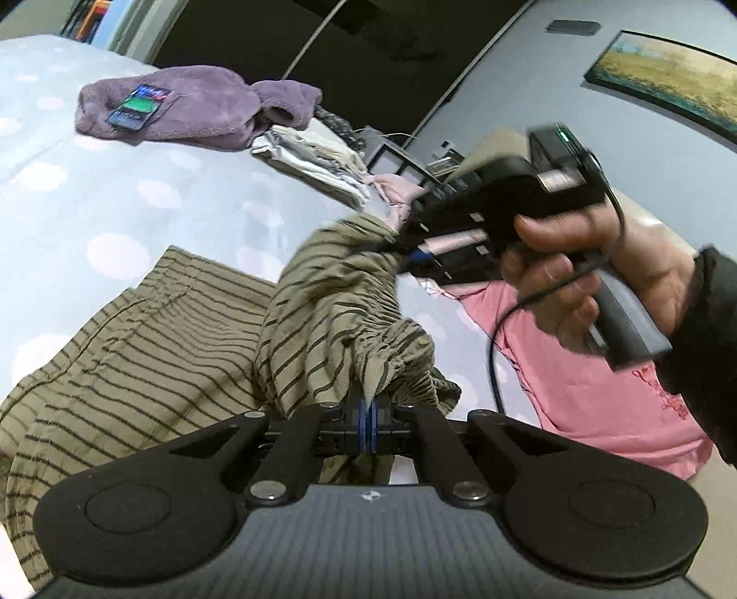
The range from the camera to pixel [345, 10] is 1.46 meters.
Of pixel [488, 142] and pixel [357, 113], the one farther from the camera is pixel [357, 113].
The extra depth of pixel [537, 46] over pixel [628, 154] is 0.55 meters.
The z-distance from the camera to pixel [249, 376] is 0.26 meters.
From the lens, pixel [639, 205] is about 0.75 meters away.
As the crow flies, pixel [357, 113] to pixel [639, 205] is 1.74 meters.
